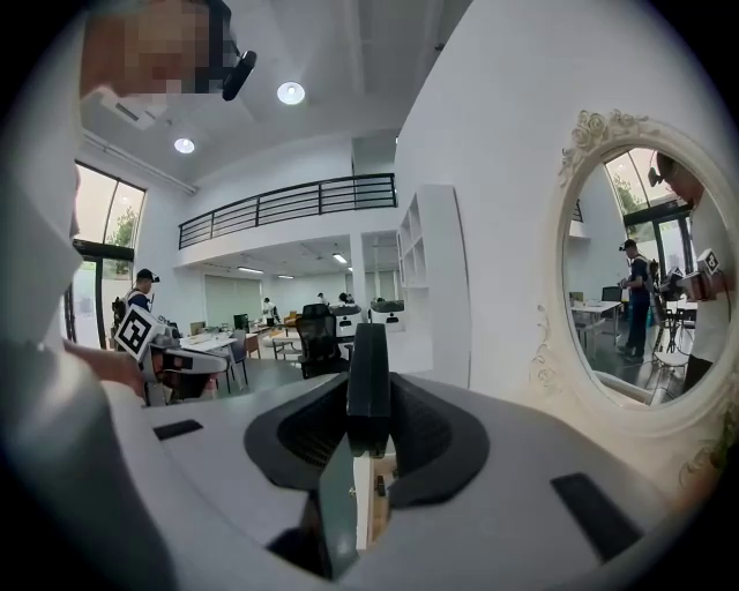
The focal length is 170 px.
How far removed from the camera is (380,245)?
4208 mm

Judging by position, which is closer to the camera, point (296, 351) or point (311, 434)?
point (311, 434)

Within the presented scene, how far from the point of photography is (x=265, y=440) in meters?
0.043

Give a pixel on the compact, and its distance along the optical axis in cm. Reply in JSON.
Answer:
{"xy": [368, 369], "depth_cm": 8.8}

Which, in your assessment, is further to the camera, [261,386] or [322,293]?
[322,293]

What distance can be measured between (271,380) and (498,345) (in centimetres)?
307.9

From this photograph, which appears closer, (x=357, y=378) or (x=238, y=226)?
(x=357, y=378)

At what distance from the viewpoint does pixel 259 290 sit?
6182mm

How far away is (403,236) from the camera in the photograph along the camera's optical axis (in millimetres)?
1712

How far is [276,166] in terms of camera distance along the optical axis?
3.590m

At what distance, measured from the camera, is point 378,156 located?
13.108 feet

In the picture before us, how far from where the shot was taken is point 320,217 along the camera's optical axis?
3291 mm

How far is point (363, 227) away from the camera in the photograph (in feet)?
10.640

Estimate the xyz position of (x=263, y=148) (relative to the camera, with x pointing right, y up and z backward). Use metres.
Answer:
(-2.710, 3.677, -3.390)

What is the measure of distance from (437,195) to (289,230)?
10.430ft

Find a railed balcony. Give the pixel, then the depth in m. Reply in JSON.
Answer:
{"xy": [289, 202], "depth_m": 3.498}

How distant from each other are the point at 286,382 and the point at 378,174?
14.244 ft

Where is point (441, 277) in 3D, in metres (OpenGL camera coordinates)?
(0.432, 0.073, -0.984)

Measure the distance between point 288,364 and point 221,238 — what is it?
11.270 feet
